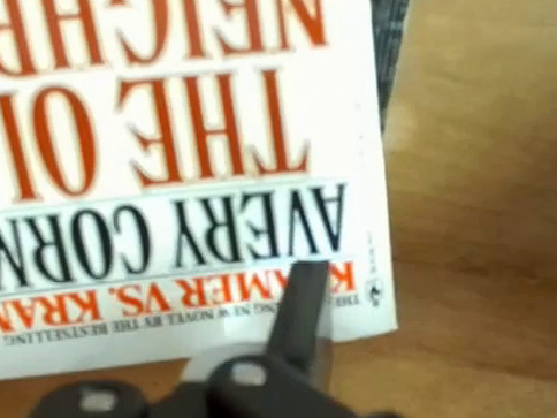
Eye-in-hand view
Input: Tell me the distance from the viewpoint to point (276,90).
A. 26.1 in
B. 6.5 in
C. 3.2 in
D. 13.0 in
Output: B
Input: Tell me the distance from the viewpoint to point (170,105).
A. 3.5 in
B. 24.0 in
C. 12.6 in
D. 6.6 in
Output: D
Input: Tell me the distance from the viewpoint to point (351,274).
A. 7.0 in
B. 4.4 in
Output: A
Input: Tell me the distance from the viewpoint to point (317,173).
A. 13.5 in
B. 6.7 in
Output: B
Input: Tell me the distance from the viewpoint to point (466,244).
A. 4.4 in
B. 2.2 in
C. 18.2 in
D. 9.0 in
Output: D
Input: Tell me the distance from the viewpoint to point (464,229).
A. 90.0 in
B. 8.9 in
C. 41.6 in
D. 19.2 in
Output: B
